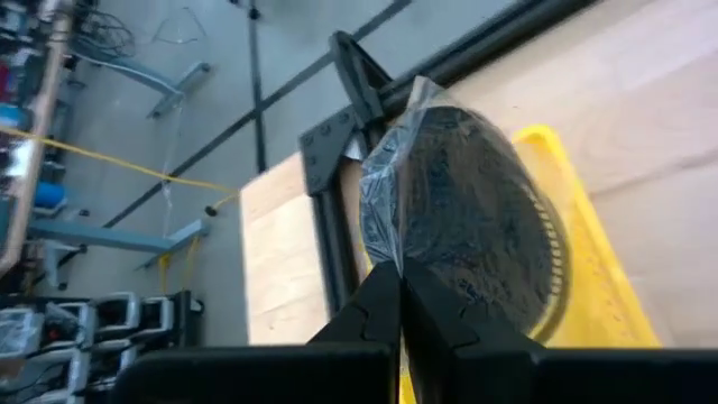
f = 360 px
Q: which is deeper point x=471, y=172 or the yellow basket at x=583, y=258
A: The yellow basket at x=583, y=258
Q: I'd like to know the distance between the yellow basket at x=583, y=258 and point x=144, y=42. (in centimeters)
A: 358.2 cm
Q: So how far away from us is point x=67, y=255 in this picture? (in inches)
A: 119.4 in
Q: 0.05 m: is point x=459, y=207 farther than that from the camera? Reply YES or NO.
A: YES
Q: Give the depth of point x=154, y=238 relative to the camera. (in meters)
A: 2.005 m
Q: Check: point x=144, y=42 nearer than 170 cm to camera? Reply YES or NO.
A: NO
